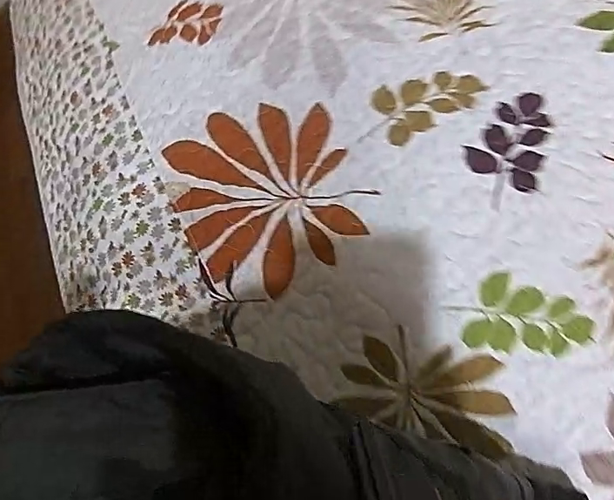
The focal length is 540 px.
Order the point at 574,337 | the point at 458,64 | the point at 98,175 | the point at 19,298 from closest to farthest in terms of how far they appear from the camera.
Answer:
the point at 574,337, the point at 458,64, the point at 98,175, the point at 19,298

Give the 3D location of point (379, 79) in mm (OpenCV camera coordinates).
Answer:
(60, -141, 424)

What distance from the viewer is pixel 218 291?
0.412m

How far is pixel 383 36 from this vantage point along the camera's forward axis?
17.05 inches

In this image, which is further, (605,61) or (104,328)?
(605,61)

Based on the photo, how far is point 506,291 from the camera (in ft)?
1.196

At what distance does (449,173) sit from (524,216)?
66 millimetres

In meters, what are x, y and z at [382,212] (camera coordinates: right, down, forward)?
(0.056, -0.029, 0.397)

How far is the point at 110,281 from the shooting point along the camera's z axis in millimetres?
446

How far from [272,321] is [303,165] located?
0.125 meters

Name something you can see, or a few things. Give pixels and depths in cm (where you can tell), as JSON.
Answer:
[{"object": "pants", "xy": [207, 404]}, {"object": "quilt", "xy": [510, 99], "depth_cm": 39.5}]

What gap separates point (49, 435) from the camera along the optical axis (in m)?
0.121

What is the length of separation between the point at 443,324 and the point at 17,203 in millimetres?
1189

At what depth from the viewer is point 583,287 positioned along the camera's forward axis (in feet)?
1.157

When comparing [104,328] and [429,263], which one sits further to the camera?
[429,263]

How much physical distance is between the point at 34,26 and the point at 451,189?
0.541 metres

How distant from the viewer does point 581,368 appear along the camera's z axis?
33.9 centimetres

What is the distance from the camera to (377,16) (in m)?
0.439
